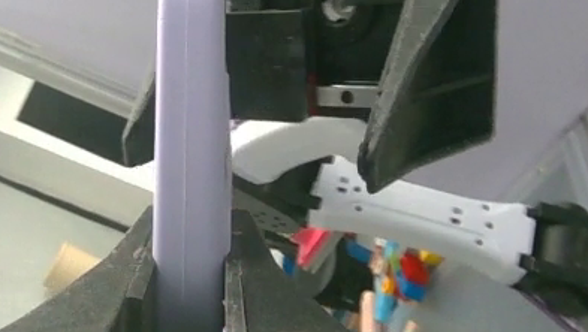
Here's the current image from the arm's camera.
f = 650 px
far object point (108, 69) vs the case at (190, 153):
Point (108, 69).
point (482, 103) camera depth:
246 millimeters.
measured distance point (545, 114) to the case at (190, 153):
843 millimeters.
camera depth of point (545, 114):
881 millimeters.
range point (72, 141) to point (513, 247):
745 millimeters.
